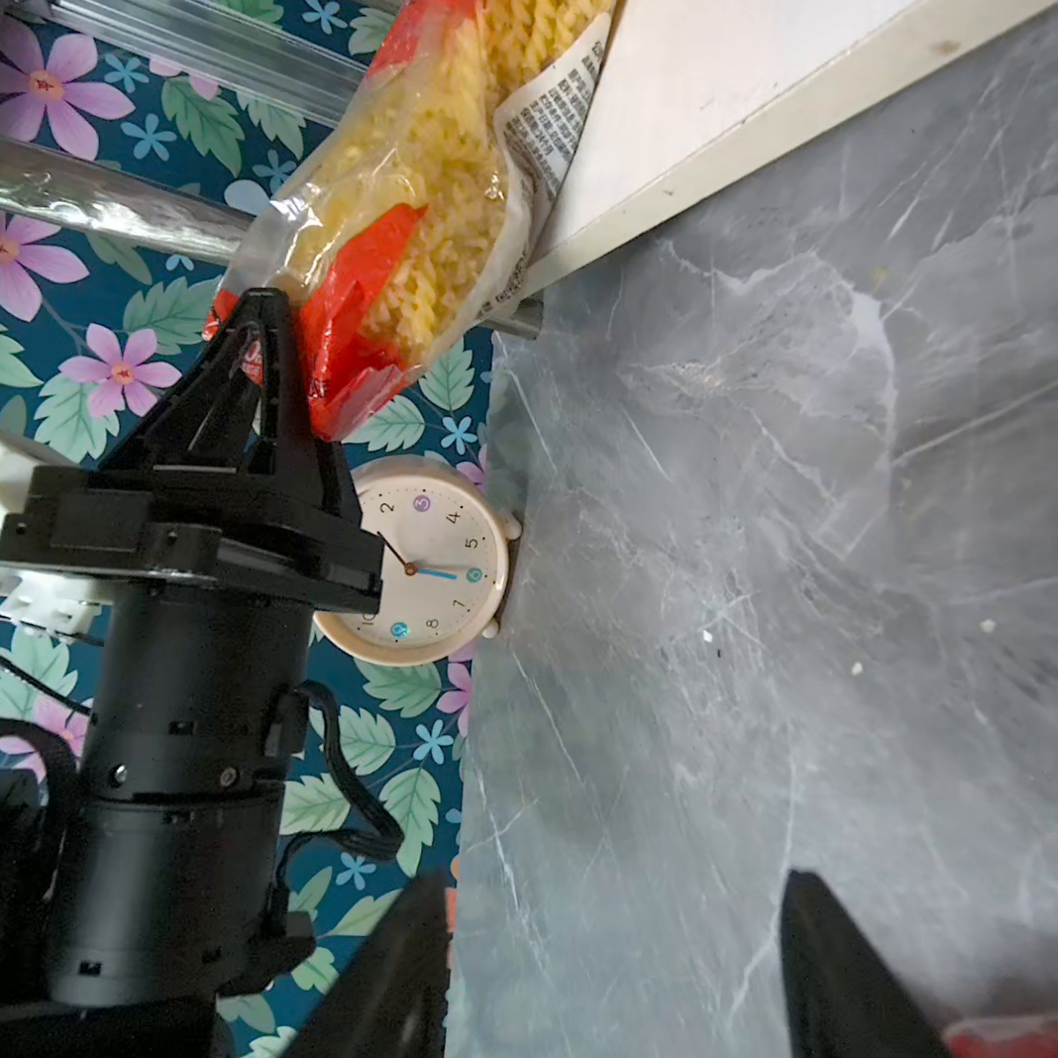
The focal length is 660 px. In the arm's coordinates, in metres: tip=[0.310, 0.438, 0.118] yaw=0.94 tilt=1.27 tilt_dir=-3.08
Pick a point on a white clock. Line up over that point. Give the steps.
White clock: pixel (428, 512)
Spot straight below the gripper: (1047, 865)
Gap right in the picture ≈ -0.296 m
Gap up in the picture ≈ 0.168 m
Picture right, in the arm's axes = (cos(yaw), sin(yaw)) = (cos(0.94), sin(0.94)) = (0.590, 0.808)
Picture up, in the arm's axes = (-sin(yaw), cos(yaw)) = (-0.808, 0.590)
Move = gap right × picture right + gap up × picture up = -0.296 × (0.590, 0.808) + 0.168 × (-0.808, 0.590) = (-0.310, -0.140) m
New position = tip + move = (0.310, 0.438) + (-0.310, -0.140) = (0.000, 0.298) m
Length of the move = √((-0.310)² + (-0.140)²) = 0.340 m
Already lined up (within 0.02 m)? 0.340 ≥ 0.02, so no
